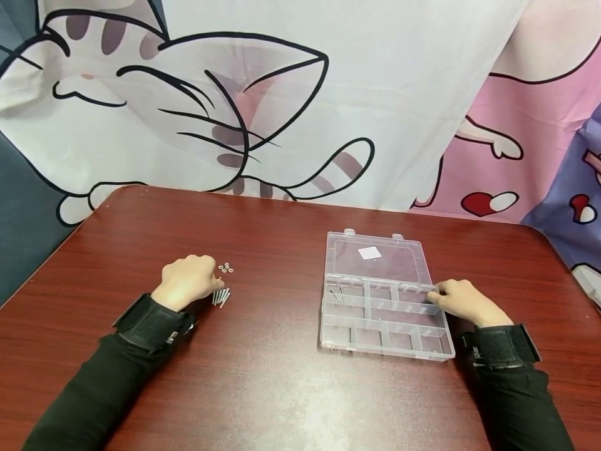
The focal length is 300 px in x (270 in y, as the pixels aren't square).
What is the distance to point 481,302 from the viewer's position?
16.80 inches

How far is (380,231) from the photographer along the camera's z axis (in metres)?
0.691

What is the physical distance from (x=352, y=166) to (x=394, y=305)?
31.1cm

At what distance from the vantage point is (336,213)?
71.1cm

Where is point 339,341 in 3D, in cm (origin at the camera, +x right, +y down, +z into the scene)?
(6.1, 19.9, 46.2)

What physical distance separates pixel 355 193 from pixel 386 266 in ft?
0.900

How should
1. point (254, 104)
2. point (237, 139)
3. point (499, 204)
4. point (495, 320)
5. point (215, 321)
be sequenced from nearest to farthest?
point (495, 320)
point (215, 321)
point (254, 104)
point (237, 139)
point (499, 204)

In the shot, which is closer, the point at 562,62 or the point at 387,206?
the point at 562,62

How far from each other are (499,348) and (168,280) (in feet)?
1.420

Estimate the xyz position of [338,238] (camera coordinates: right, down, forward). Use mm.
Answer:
(80, 30, 623)

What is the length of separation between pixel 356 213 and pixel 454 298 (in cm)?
32.4

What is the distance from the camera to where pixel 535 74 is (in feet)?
1.460

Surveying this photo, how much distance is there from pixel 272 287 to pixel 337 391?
203 millimetres

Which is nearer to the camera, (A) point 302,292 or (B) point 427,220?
(A) point 302,292

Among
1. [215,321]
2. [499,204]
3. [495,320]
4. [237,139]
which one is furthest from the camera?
[499,204]

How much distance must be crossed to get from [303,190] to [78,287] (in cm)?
46.5

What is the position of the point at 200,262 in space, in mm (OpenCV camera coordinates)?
(-142, 58, 429)

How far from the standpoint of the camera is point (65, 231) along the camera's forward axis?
58.4 centimetres

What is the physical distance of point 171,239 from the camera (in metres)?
0.618

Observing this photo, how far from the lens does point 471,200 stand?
0.660 metres

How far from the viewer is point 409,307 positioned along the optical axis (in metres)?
0.498

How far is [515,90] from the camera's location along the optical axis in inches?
18.87

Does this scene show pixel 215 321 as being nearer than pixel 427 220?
Yes
